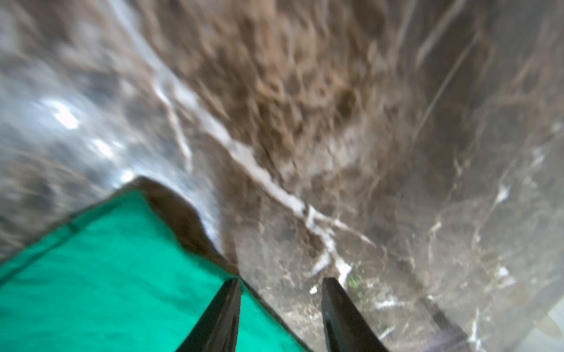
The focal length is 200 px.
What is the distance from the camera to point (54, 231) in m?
0.064

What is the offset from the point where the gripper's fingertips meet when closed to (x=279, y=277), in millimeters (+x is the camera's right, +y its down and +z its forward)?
(0, -2, 5)

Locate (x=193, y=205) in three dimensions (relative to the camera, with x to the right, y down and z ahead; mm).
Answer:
(-30, 10, 68)

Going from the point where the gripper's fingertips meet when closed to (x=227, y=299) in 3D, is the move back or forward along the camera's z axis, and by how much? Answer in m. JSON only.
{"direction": "back", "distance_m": 0.018}

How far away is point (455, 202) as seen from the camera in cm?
9.3

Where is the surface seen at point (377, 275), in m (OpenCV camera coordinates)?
(0.057, 0.054, 0.116)

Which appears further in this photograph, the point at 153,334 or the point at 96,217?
the point at 153,334

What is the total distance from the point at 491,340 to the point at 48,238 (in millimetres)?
456

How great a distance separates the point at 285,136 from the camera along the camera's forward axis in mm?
61

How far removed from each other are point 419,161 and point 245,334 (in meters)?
0.134

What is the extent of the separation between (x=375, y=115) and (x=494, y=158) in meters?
0.064

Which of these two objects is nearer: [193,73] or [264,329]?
[193,73]

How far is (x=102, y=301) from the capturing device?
0.285 feet

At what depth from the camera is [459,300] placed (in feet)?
0.537

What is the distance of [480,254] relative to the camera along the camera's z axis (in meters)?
0.125

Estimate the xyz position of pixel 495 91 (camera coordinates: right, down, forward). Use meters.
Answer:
(0.071, -0.026, 0.065)

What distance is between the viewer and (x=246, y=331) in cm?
12.4

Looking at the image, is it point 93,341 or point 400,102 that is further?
point 93,341

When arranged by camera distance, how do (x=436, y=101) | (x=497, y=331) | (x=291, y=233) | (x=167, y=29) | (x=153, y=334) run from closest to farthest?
1. (x=167, y=29)
2. (x=436, y=101)
3. (x=291, y=233)
4. (x=153, y=334)
5. (x=497, y=331)

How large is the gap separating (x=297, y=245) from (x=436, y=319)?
0.186m

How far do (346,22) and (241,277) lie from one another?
0.099 meters

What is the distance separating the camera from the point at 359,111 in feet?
0.199

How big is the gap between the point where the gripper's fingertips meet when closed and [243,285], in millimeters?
19

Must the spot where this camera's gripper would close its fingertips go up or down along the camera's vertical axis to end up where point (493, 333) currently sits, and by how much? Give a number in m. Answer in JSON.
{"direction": "down", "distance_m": 0.133}

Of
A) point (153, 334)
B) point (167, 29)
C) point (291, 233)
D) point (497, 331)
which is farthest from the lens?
point (497, 331)

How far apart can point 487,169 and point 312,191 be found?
7.8 cm

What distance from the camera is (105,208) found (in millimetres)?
63
